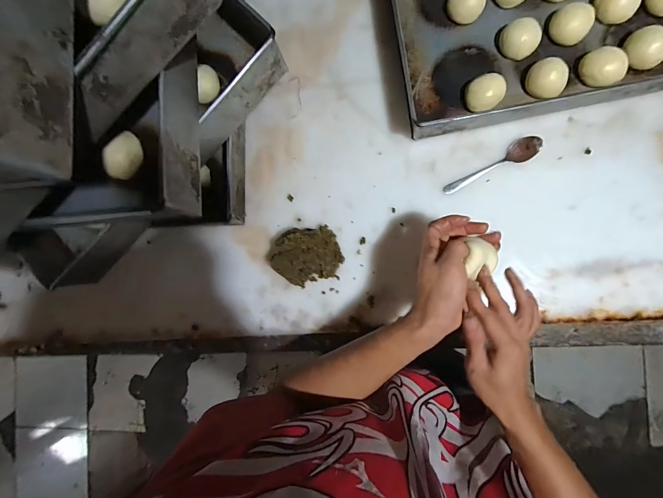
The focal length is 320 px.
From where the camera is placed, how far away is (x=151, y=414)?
1482mm

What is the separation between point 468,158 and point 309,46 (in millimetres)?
293

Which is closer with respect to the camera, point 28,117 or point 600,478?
point 28,117

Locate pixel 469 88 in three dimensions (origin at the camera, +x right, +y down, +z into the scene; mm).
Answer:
(186, -216, 432)

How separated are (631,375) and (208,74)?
1.652m

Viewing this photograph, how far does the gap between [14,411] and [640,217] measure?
2.534 meters

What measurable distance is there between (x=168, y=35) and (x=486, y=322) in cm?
39.8

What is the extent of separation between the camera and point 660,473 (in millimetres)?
1165

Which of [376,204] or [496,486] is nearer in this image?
[496,486]

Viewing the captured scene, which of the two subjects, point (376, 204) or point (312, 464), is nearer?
point (312, 464)

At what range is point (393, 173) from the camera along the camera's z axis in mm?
466

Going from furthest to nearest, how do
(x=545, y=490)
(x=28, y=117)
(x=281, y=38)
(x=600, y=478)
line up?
(x=600, y=478) → (x=281, y=38) → (x=545, y=490) → (x=28, y=117)

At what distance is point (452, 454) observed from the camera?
0.328 meters

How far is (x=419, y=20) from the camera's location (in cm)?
46.6

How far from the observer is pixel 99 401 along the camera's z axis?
152.6 cm

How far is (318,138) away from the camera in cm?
48.9

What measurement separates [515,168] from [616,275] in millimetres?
188

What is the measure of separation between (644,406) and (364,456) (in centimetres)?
151.6

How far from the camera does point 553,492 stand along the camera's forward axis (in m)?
0.323

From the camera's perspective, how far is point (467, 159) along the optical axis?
17.61 inches

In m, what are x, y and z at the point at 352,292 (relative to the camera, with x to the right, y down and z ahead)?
(0.030, 0.063, 0.467)

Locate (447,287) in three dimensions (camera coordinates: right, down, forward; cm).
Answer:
(11.6, 3.8, 31.8)

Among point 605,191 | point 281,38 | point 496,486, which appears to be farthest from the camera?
point 281,38
